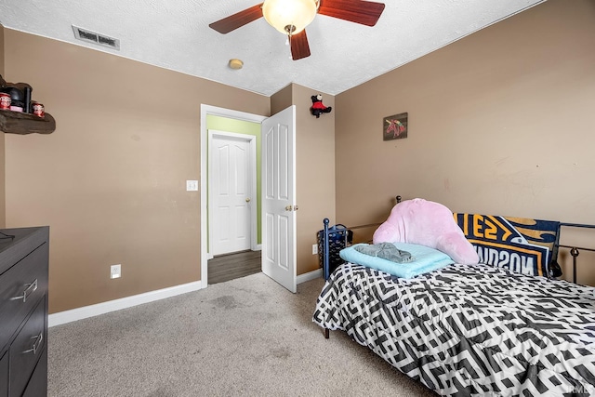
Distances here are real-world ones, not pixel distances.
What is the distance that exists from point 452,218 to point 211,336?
6.99ft

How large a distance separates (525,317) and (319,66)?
2.46m

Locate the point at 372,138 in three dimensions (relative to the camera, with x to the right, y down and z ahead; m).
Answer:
(0.86, -0.68, 2.71)

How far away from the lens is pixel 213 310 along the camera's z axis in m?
2.24

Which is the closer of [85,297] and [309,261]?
[85,297]

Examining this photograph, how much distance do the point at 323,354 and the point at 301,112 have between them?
2480mm

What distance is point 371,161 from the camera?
2.73 meters

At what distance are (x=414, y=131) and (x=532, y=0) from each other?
1.09m

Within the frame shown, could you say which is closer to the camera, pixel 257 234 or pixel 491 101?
pixel 491 101

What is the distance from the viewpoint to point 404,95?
94.0 inches

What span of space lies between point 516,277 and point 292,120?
2.24 m

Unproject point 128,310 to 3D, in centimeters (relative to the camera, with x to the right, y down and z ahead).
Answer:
(-161, 106, 225)

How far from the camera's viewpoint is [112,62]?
7.23ft

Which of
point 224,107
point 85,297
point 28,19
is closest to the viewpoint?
point 28,19

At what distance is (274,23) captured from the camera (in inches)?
49.7

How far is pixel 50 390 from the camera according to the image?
1.35 metres

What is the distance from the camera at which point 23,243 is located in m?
0.89

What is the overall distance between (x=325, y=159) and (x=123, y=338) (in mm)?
2678

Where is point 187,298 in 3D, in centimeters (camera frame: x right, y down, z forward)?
(-115, 105, 247)

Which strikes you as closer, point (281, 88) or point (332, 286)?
point (332, 286)

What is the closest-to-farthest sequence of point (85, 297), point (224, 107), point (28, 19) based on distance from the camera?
point (28, 19) → point (85, 297) → point (224, 107)

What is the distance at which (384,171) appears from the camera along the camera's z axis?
2592 mm

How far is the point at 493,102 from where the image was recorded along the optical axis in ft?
5.98
